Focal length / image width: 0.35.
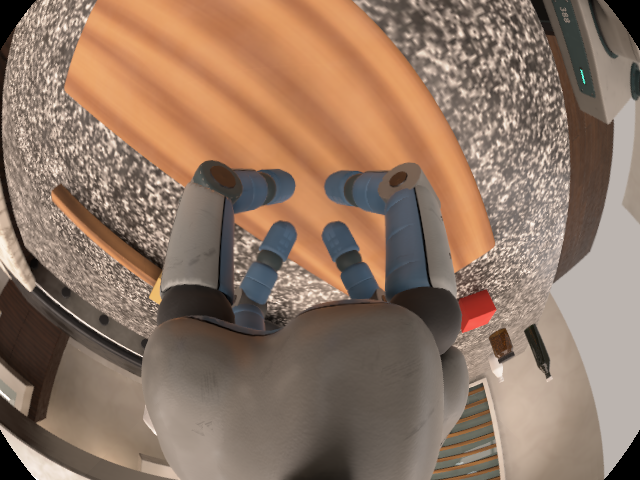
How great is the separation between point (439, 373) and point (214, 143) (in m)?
0.216

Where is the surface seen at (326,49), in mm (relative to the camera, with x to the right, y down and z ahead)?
(5, -144, 127)

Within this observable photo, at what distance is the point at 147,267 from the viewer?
282 millimetres

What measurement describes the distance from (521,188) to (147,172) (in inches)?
19.36

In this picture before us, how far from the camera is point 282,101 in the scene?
15.5 centimetres

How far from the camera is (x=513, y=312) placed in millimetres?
507

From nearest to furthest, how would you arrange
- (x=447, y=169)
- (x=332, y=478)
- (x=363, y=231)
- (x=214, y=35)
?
(x=332, y=478) → (x=214, y=35) → (x=447, y=169) → (x=363, y=231)

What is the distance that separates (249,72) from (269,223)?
0.153 meters

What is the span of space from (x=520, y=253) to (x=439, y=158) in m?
0.321

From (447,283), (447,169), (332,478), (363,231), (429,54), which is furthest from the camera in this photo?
(363,231)

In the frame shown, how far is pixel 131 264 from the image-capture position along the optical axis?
0.261m

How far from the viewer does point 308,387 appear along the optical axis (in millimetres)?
27

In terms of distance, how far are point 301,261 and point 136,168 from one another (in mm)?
243

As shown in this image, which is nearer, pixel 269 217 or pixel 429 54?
pixel 429 54

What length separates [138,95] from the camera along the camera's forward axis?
0.425 ft

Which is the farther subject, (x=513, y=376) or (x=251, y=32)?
(x=513, y=376)

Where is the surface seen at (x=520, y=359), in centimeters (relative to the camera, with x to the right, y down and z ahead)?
(239.0, 142.5, 163.0)

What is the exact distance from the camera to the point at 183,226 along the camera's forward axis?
59 millimetres

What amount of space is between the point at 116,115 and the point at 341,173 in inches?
9.39

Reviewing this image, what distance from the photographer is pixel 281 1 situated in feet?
0.316

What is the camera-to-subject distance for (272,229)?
0.512 ft

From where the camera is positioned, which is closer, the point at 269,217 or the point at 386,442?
the point at 386,442

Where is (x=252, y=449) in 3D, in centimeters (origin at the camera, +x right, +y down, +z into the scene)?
(-1.1, 3.4, 2.4)
